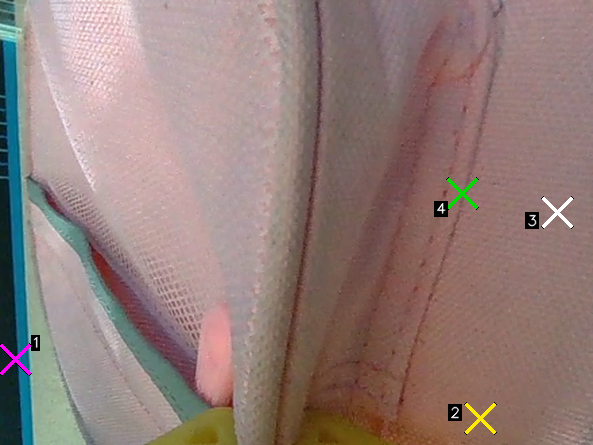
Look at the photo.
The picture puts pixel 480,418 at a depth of 9 centimeters.
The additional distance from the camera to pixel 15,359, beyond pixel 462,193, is 58 centimeters.
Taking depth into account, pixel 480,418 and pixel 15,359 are 73 centimeters apart.
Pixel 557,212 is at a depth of 8 centimeters.
